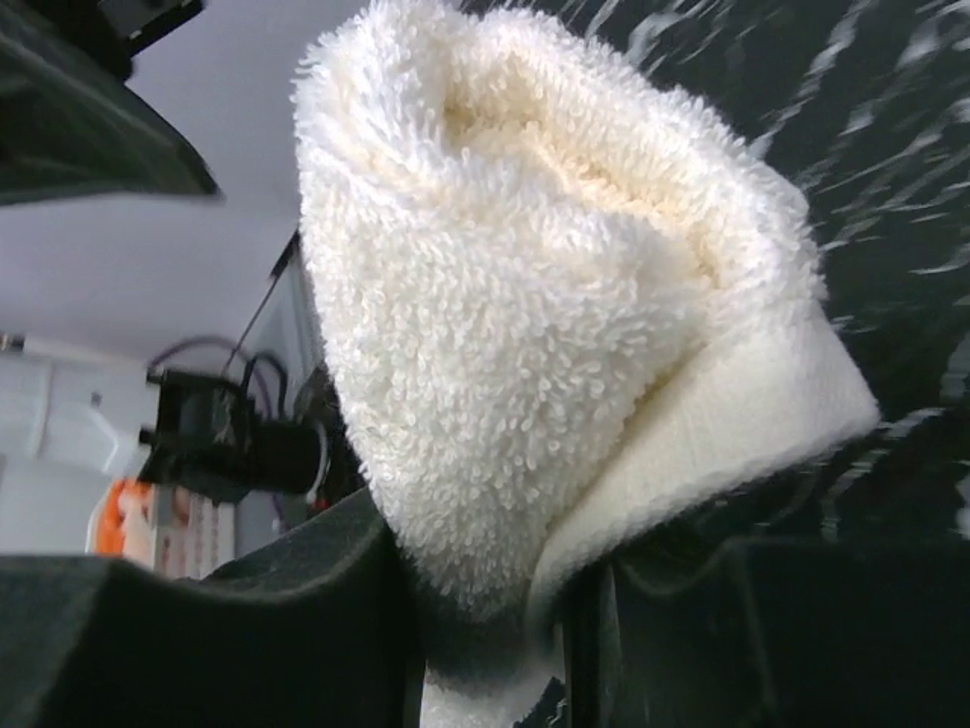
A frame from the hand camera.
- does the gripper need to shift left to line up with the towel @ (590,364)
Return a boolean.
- False
